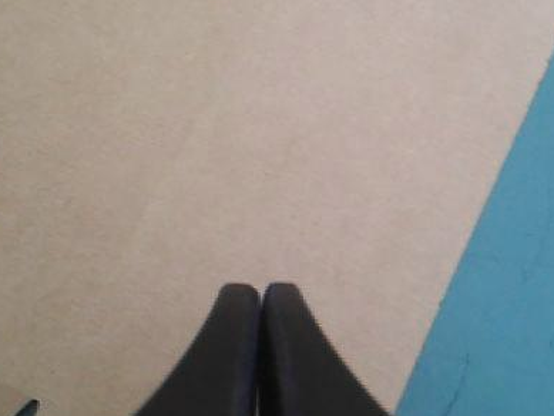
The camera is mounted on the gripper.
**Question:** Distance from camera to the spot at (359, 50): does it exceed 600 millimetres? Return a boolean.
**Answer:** False

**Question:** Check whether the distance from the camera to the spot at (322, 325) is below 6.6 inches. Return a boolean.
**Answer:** False

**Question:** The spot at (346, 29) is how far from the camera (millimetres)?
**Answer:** It's about 249 millimetres away.

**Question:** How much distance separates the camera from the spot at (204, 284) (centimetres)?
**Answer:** Looks like 23.0 centimetres.

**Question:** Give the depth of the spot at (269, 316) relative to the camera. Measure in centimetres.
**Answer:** The depth is 10.6 centimetres.

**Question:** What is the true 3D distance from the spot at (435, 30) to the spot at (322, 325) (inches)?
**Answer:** About 4.4 inches, straight-line.

